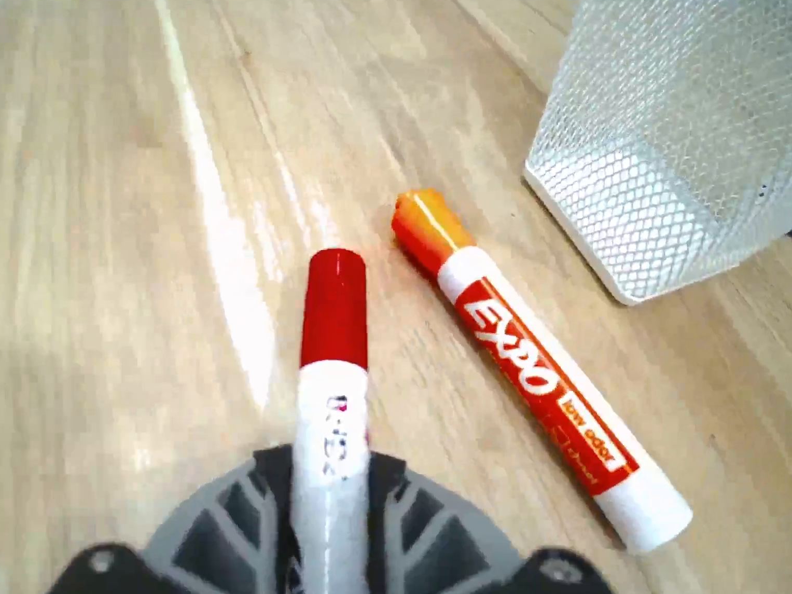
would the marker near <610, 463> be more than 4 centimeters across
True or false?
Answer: False.
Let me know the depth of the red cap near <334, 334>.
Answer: 12.1 centimeters.
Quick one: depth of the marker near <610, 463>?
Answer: 12.0 centimeters.
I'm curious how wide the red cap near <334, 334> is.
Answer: 1.6 centimeters.
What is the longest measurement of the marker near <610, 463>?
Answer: 11.9 centimeters.
